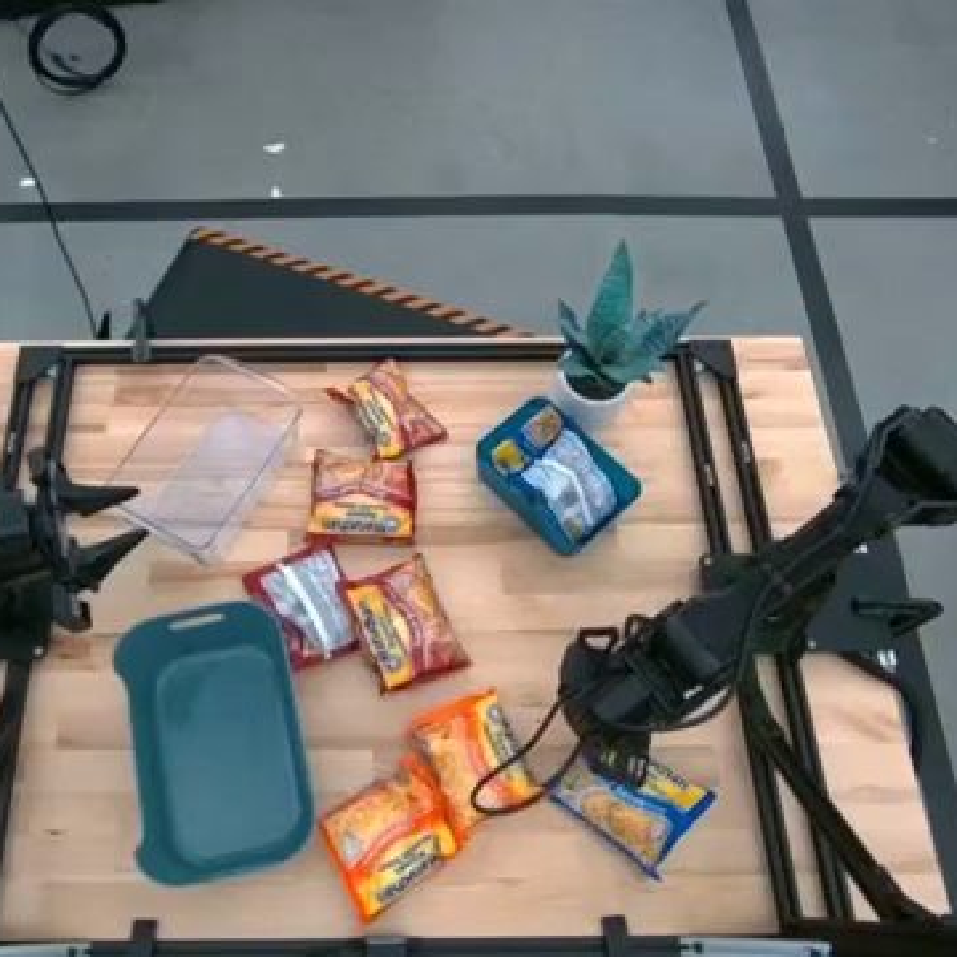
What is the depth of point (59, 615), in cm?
75.4
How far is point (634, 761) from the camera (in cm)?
84.4
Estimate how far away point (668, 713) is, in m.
0.749
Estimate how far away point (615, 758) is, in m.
0.845
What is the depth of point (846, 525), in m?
0.670
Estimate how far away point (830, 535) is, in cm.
67.6
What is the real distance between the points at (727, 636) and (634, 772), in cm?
20.6
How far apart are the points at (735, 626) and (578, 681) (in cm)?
20.0
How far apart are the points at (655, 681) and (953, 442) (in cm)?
30.9
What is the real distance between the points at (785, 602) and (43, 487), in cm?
68.3
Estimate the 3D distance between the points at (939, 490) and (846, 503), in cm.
8.5
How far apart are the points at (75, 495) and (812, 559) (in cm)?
65.3
